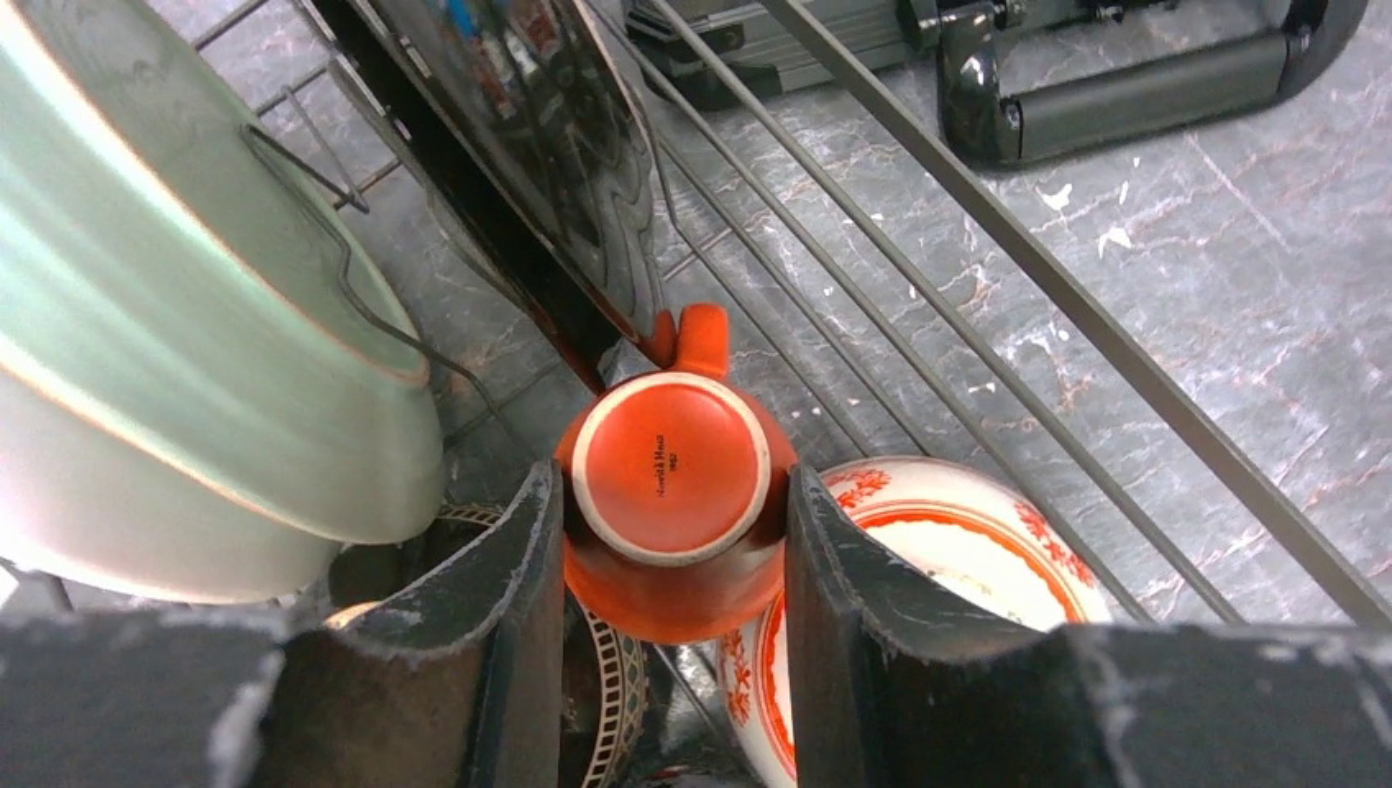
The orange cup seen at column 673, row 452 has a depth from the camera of 13cm.
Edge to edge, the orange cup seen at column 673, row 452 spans 4cm.
